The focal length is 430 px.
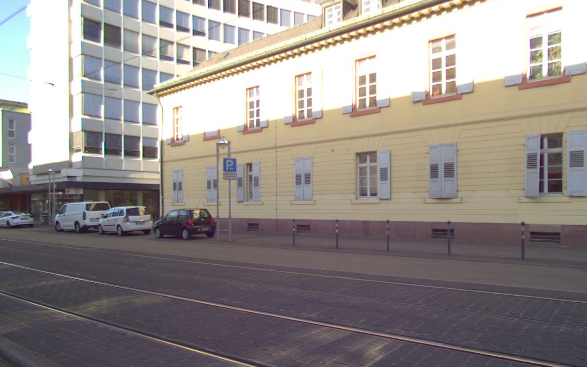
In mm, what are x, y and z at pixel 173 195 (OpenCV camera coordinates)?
(-7678, 756, 28179)

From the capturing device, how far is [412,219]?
17.1 meters

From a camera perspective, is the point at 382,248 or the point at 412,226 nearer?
the point at 382,248

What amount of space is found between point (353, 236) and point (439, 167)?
4.81 metres

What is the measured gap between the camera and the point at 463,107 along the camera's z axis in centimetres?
1597

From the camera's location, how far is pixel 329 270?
10252 mm

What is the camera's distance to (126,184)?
40.9 m

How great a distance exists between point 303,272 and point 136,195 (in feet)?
140

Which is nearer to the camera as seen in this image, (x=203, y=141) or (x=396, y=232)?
(x=396, y=232)

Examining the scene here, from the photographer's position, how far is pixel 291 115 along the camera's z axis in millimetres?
21576

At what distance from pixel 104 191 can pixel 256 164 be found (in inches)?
874

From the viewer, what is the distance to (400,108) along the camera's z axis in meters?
17.7

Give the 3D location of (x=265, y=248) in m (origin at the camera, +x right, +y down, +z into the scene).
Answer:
(-1.07, 2.42, 16.60)

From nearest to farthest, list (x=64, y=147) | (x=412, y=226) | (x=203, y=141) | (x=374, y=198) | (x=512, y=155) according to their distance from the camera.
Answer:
(x=512, y=155)
(x=412, y=226)
(x=374, y=198)
(x=203, y=141)
(x=64, y=147)

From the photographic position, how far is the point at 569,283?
780 cm

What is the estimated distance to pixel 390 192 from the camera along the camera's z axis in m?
17.8

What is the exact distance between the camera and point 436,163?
16.4 metres

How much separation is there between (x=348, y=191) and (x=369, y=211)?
1.40m

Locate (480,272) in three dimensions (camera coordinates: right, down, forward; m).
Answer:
(4.22, 1.94, 9.57)

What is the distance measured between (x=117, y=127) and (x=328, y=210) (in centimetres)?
2769

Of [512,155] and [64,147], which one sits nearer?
[512,155]

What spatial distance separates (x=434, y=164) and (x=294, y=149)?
733 centimetres

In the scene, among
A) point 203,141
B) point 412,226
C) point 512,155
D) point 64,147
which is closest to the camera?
point 512,155
